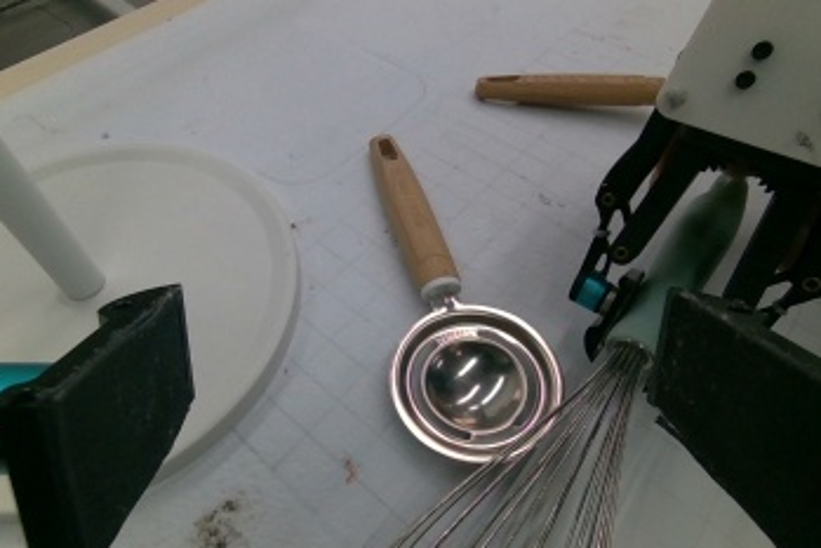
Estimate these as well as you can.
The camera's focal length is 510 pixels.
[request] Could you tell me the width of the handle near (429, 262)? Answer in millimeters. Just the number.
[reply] 22
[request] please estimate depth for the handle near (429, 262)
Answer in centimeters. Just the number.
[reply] 24.8
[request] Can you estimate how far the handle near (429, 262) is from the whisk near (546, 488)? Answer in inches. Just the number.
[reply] 4.4
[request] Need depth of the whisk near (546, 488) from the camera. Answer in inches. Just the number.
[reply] 8.1
